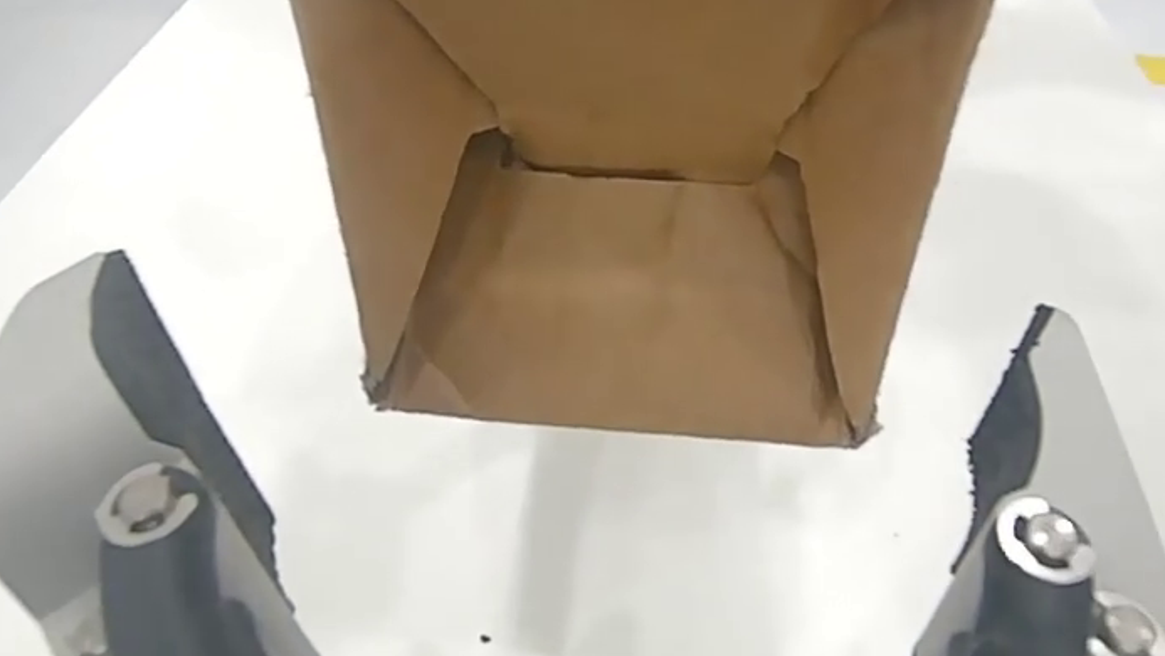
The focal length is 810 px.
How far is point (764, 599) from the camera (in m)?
0.25
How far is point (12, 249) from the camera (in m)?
0.35
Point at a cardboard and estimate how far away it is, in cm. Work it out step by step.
Pixel: (641, 37)
Endpoints: (305, 58), (956, 107)
Size in the image = √((956 - 305)² + (107 - 58)²) = 653 px
Real size ≈ 7.3 cm
Depth = focal length · real size / size in the image = 810 · 7.3 / 653 = 9.1 cm
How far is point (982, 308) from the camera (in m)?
0.34
